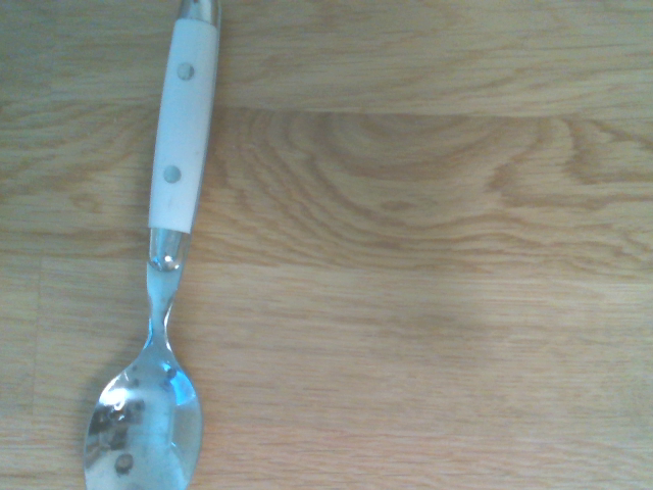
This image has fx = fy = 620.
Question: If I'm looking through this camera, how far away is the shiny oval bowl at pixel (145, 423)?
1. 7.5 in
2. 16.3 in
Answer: 1

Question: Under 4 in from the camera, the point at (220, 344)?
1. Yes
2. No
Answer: 2

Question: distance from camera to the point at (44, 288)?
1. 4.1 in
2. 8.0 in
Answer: 2

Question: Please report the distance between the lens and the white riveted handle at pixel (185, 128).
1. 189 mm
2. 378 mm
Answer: 1

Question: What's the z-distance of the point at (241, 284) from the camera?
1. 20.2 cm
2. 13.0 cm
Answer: 1

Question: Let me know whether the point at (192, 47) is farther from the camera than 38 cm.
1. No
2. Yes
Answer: 1

